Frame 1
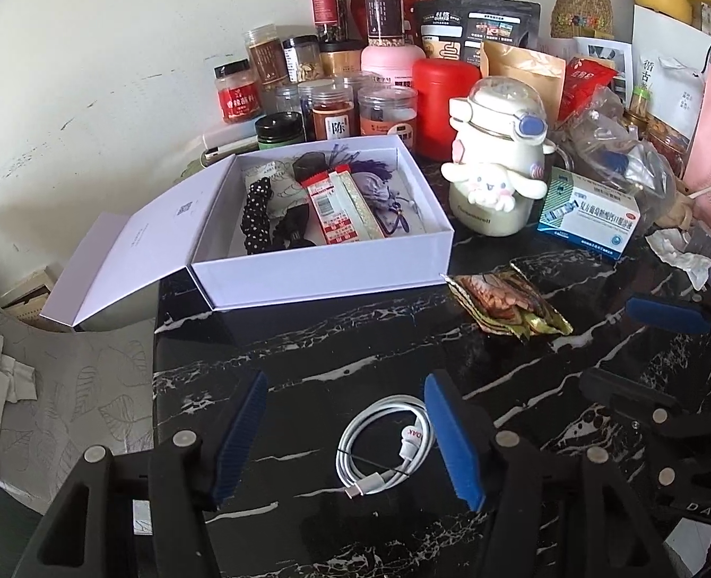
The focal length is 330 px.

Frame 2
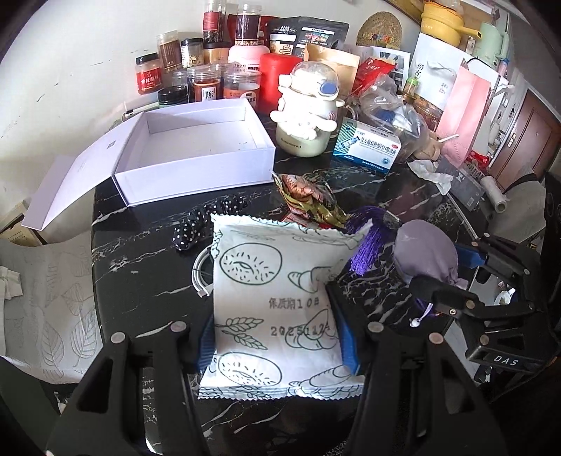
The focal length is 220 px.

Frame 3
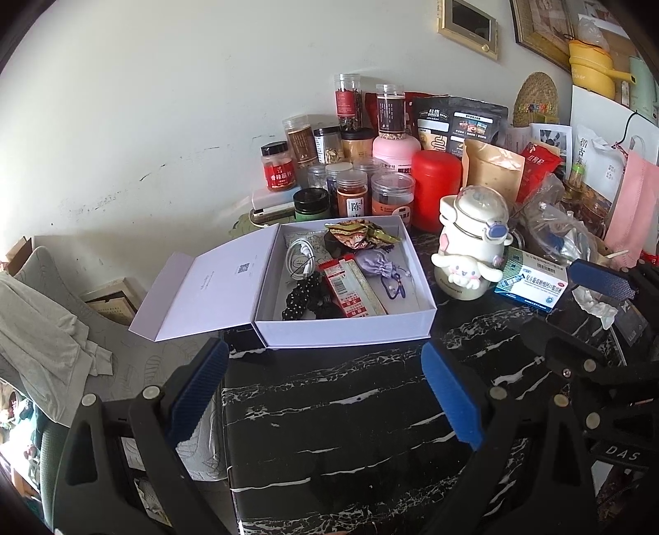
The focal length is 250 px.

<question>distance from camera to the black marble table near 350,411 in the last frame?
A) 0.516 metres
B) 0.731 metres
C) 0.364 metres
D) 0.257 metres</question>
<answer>D</answer>
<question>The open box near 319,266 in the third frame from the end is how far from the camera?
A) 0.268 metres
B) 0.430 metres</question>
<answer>A</answer>
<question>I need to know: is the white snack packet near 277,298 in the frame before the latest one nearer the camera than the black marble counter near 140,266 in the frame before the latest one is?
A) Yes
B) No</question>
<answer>A</answer>
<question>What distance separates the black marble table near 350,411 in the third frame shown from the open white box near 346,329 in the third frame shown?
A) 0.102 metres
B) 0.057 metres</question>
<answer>A</answer>
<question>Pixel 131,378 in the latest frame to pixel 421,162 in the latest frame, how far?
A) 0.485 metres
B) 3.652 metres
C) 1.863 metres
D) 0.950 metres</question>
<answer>D</answer>
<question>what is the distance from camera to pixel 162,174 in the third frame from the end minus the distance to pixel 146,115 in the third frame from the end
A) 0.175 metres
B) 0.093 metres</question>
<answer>B</answer>
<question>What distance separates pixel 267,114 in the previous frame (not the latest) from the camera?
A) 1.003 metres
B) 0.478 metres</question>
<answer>B</answer>
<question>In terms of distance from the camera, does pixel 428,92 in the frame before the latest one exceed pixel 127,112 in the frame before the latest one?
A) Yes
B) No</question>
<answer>A</answer>
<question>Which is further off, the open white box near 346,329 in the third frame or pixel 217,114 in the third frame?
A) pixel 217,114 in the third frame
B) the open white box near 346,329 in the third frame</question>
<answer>A</answer>
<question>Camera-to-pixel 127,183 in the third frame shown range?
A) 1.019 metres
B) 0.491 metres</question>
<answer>B</answer>
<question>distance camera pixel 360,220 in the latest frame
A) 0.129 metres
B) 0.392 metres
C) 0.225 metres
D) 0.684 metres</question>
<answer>B</answer>
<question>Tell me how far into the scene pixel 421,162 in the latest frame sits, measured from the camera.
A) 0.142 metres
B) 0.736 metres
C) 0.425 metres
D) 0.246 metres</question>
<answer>C</answer>
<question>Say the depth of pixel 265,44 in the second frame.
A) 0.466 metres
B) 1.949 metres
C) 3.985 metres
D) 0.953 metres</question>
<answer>A</answer>
